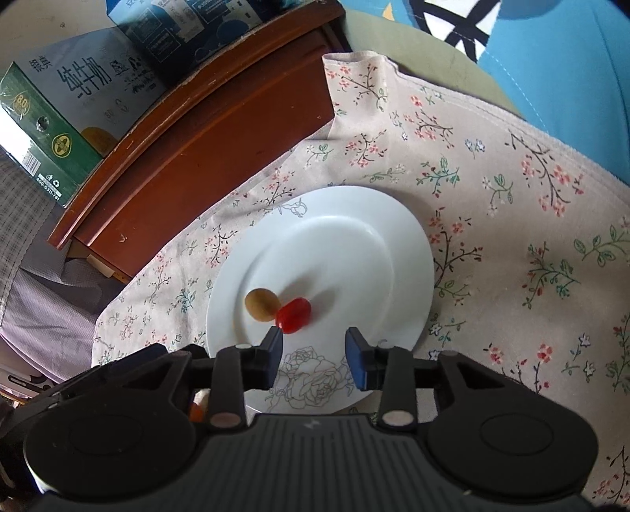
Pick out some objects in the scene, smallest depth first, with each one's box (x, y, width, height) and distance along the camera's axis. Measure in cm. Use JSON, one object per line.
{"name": "floral tablecloth", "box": [93, 52, 537, 452], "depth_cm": 15.3}
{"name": "red cherry tomato", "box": [275, 298, 36, 36], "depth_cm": 21.7}
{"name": "brown round fruit", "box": [245, 288, 36, 34], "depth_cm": 22.7}
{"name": "white plate", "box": [207, 186, 227, 228], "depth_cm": 22.8}

